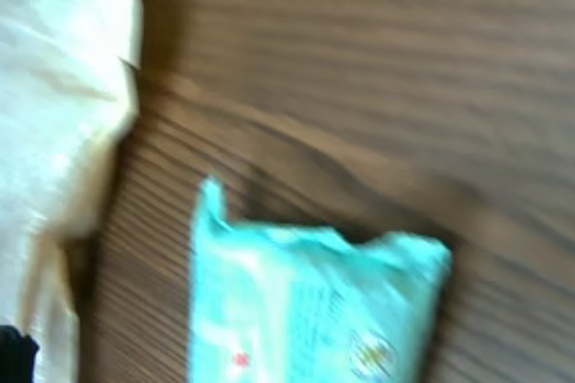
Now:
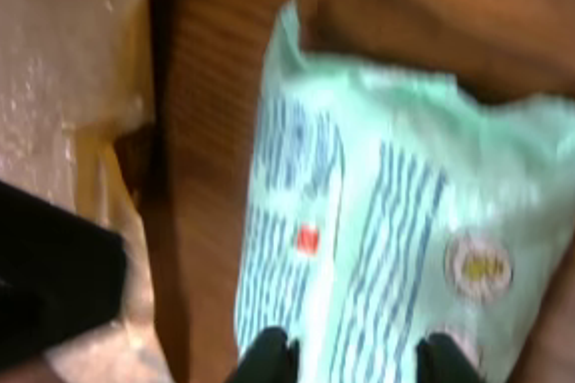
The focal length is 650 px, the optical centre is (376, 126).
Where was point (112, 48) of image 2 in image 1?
[83, 169]
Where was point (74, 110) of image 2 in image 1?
[36, 215]
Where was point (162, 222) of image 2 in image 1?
[86, 317]
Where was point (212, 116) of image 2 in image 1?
[155, 229]
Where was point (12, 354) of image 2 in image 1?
moved
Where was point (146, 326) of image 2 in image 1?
out of view
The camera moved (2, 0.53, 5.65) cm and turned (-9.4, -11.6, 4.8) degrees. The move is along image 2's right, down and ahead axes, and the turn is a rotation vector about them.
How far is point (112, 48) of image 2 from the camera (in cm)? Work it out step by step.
Same point in image 1: (83, 169)
Lens distortion: small
Corrected for the turn = (83, 169) rotated by (9.4, 11.6, -4.8) degrees = (230, 80)
Shift in x = 230 - 112 = 118 px
Pixels from centre = 230 - 376 = -146 px
Depth = (focal length × move right - pixels from centre × move ahead) / shift = (650 × 2 - (-146) × 5.65) / 118 = (1300 - (-824.9)) / 118 = 2124.9 / 118 = 18.0 cm
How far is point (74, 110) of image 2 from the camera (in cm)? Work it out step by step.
Same point in image 1: (36, 215)
Lens distortion: small
Corrected for the turn = (36, 215) rotated by (9.4, 11.6, -4.8) degrees = (196, 125)
Shift in x = 196 - 74 = 122 px
Pixels from centre = 196 - 376 = -180 px
Depth = (focal length × move right - pixels from centre × move ahead) / shift = (650 × 2 - (-180) × 5.65) / 122 = (1300 - (-1017)) / 122 = 2317 / 122 = 19.0 cm
